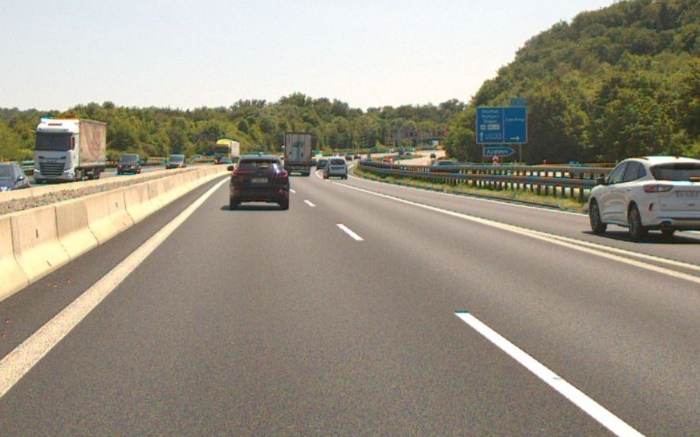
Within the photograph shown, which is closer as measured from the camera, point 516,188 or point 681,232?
point 681,232

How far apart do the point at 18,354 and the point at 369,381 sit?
294 cm

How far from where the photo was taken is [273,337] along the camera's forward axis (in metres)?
11.4

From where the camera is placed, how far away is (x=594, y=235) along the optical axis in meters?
28.3

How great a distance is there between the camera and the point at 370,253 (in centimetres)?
2144

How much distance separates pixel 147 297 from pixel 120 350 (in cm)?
402

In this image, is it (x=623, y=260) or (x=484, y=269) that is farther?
(x=623, y=260)

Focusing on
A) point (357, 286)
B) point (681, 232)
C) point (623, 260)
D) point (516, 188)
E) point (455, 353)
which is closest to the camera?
point (455, 353)

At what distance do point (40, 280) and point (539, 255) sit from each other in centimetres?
903

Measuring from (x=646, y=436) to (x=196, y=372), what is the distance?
3.45m

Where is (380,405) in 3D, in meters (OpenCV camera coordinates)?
(0.19, 1.12, 8.25)

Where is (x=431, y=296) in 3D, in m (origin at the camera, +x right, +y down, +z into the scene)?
(0.93, 0.85, 14.99)

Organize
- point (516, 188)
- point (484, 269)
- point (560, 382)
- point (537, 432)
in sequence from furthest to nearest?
point (516, 188) > point (484, 269) > point (560, 382) > point (537, 432)

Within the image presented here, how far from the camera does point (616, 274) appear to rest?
1817 centimetres

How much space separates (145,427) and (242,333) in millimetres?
4191

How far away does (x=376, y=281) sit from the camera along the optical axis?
17.1 m

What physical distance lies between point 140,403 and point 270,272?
962 centimetres

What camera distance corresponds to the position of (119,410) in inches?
314

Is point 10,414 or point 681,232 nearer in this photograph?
point 10,414

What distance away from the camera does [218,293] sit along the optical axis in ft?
49.8

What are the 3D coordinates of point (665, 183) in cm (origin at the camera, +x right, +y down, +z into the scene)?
(609, -66, 2546)

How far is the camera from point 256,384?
9049 millimetres

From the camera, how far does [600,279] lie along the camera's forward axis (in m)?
17.5
